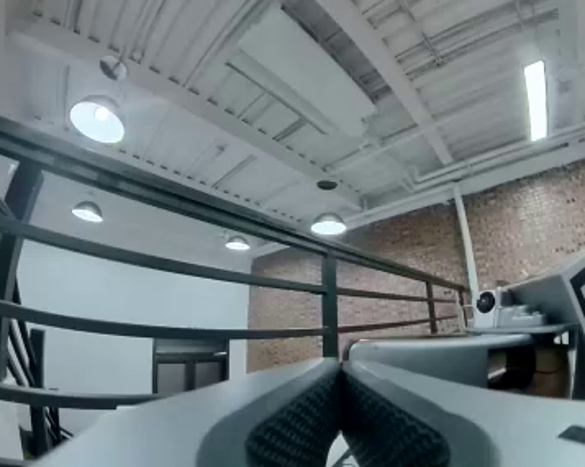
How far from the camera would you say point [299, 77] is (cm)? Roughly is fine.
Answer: 247
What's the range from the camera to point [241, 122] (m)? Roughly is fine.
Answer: 3.62
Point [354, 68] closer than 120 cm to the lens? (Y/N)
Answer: N
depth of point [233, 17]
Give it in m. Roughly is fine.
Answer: 2.15
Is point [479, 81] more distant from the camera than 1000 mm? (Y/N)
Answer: Y
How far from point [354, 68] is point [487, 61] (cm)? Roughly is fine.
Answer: 170
